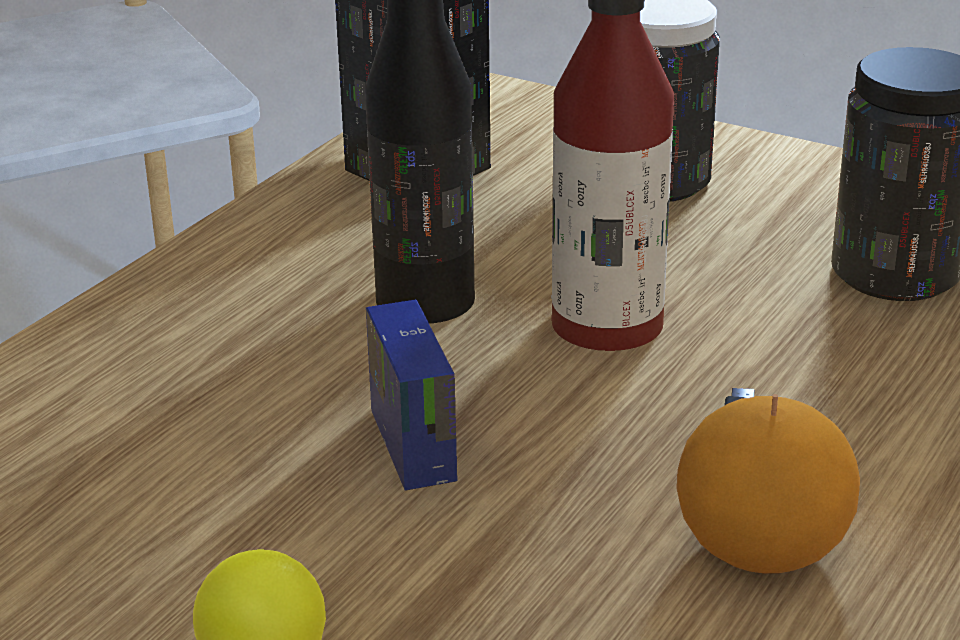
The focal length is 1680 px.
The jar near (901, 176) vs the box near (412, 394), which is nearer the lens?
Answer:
The box.
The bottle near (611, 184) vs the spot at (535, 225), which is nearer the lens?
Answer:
The bottle near (611, 184).
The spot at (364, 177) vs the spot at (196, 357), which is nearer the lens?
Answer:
The spot at (196, 357).
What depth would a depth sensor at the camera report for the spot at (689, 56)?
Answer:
About 1074 mm.
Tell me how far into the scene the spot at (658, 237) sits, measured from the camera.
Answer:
About 942 mm.
